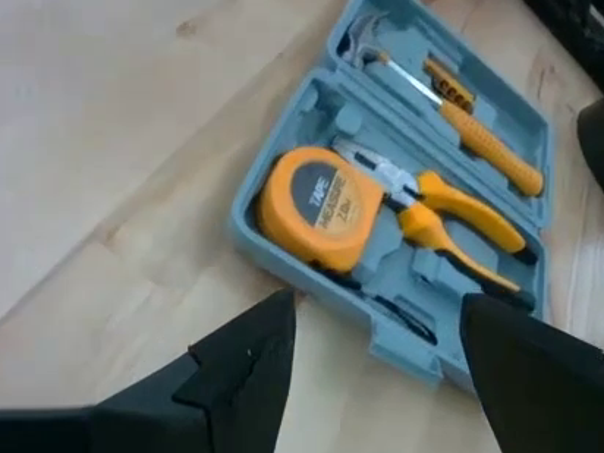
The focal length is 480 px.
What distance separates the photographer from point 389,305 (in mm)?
239

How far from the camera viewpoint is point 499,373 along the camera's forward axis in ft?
0.277

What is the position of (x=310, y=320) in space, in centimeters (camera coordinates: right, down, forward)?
(0.5, 4.7, 23.7)

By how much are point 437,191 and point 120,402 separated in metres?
0.246

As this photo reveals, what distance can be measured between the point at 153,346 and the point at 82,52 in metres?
0.142

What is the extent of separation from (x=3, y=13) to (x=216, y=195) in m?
0.121

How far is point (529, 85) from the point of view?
1.480 ft

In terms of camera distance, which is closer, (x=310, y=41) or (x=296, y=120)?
(x=296, y=120)

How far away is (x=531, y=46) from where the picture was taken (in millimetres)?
486

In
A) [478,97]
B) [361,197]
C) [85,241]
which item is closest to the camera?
[85,241]

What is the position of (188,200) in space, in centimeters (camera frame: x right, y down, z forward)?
(-5.3, -1.2, 23.0)

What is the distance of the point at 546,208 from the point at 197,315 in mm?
265

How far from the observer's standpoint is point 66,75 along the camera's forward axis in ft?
0.735

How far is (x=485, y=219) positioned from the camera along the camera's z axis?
0.962 feet

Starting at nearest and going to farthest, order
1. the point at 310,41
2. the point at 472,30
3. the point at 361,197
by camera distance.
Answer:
1. the point at 361,197
2. the point at 310,41
3. the point at 472,30

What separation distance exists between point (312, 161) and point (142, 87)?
9.1 centimetres

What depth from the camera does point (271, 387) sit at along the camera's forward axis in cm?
8.5

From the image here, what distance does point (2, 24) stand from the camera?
219 millimetres

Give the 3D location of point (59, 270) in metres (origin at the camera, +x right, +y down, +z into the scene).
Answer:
(-0.094, 0.017, 0.193)

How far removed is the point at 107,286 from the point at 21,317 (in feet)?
0.101

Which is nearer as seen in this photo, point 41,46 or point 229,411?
point 229,411

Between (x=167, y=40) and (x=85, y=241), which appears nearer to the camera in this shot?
(x=85, y=241)

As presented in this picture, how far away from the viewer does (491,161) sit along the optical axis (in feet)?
1.114
